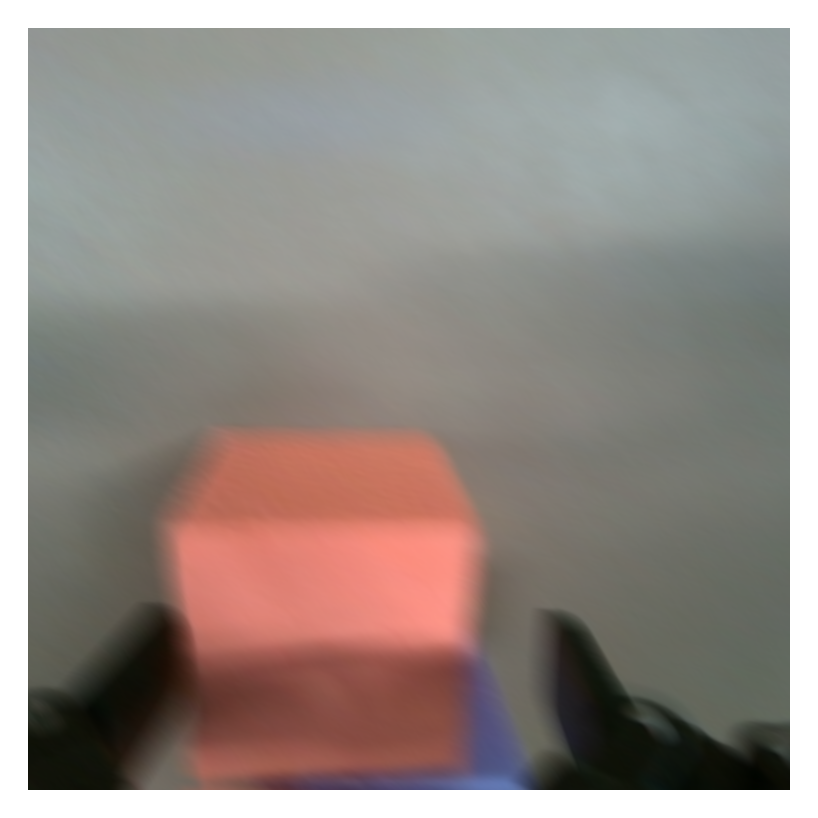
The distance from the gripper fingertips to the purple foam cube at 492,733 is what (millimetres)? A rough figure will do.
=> Distance is 38 mm.
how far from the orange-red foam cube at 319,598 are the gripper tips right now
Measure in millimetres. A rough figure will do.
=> It measures 53 mm.
